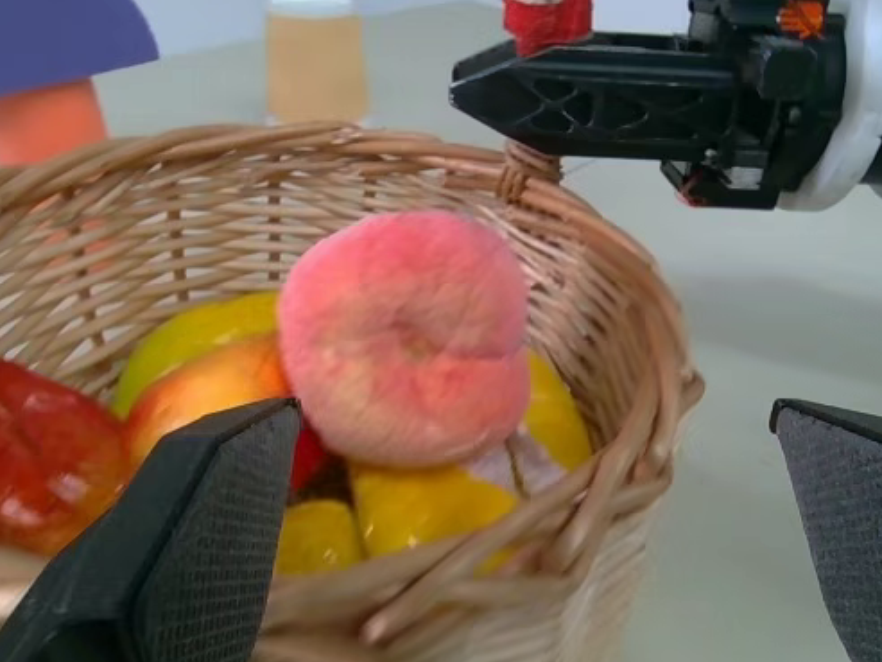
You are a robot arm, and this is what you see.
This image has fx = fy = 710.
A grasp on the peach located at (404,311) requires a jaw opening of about 2.3 in.
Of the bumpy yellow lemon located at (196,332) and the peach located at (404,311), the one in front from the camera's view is the peach.
